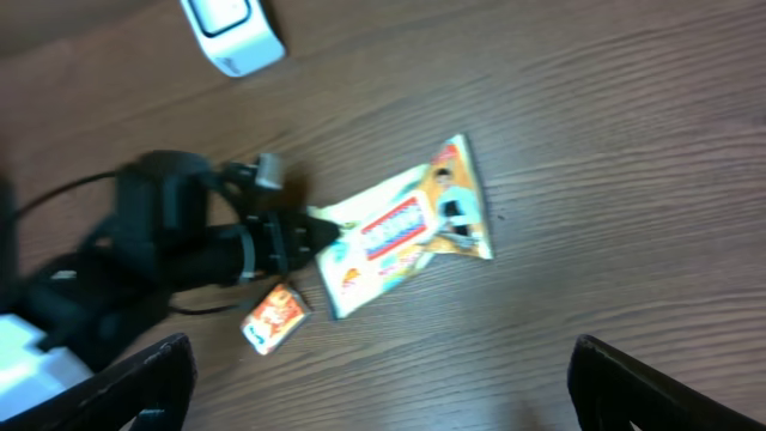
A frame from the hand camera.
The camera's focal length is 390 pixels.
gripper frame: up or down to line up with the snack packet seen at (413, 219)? down
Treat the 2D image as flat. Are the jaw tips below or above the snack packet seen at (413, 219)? below
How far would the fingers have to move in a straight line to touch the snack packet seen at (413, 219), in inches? 13.9 inches
